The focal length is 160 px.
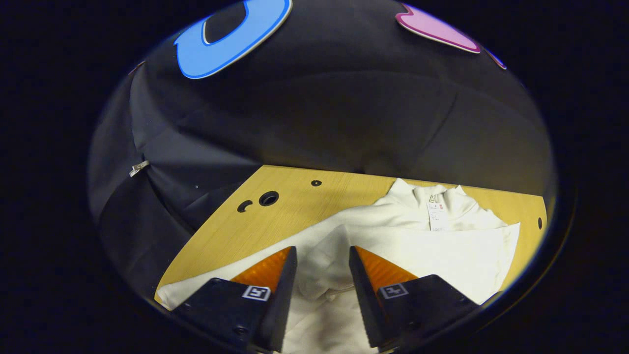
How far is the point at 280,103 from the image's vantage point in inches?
9.28

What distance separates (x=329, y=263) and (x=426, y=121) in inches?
11.17

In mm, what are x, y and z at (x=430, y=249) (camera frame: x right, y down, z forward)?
(176, 117, 172)

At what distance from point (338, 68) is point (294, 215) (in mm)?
304

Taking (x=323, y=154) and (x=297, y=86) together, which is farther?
(x=323, y=154)

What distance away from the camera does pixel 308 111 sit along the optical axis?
24.0 cm

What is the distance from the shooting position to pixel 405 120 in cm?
19.7

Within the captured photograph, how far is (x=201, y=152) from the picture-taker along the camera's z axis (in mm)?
428

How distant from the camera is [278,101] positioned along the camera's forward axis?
0.230 meters

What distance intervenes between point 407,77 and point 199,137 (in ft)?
1.809

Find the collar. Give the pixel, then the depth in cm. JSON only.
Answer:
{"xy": [433, 197], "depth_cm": 25.8}

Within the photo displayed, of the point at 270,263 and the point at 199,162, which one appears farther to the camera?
the point at 199,162

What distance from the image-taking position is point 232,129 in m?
0.332

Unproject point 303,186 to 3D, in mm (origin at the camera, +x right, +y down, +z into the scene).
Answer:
(-30, 15, 387)

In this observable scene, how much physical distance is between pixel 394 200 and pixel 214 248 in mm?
398

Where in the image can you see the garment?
(442, 250)

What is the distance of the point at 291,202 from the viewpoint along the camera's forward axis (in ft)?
1.144

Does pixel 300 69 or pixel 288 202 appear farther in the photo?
pixel 288 202

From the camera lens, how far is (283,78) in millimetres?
187
